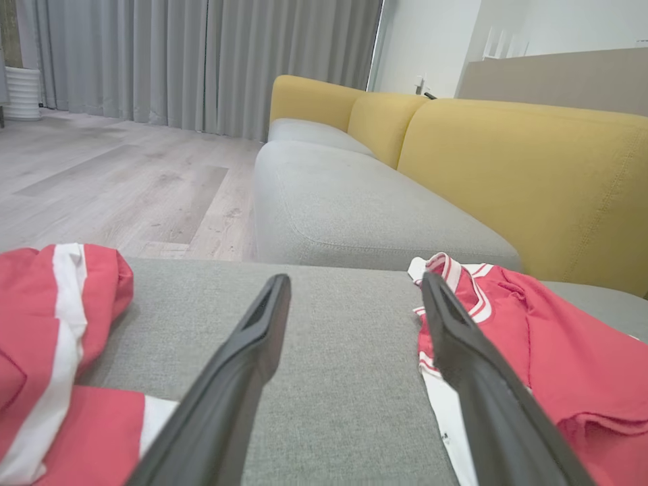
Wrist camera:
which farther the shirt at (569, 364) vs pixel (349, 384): shirt at (569, 364)
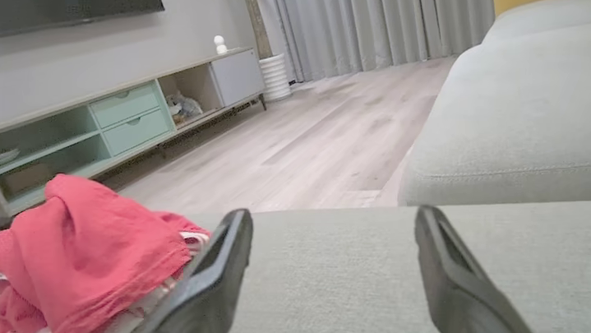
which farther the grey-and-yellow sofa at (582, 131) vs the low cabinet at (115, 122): low cabinet
